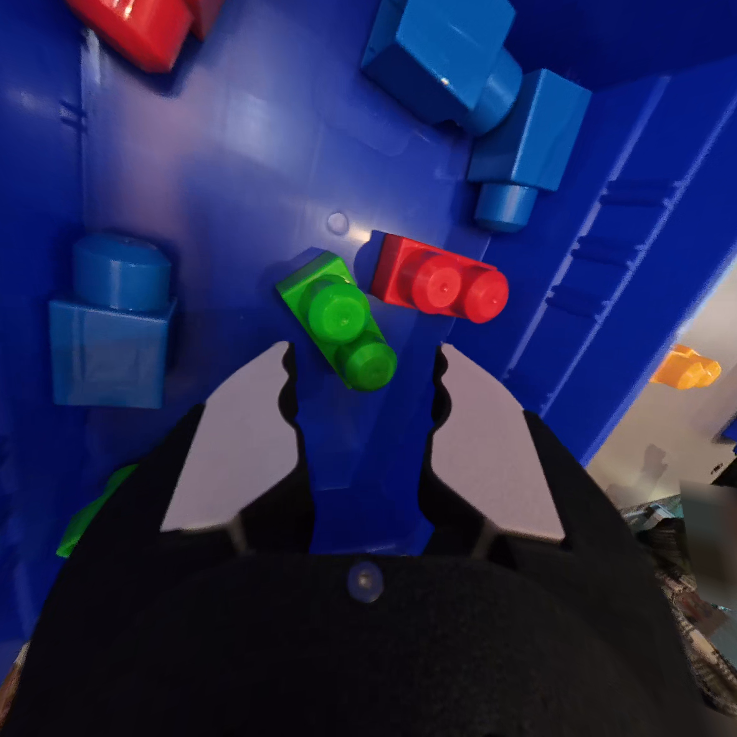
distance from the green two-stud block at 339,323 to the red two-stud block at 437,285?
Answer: 5 centimeters
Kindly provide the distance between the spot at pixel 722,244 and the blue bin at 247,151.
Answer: 18 centimeters
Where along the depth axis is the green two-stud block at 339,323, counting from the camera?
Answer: 12 centimeters
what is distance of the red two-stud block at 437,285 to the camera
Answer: 14 centimeters
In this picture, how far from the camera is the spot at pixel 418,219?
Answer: 16 centimeters
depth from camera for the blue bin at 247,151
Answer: 12 centimeters
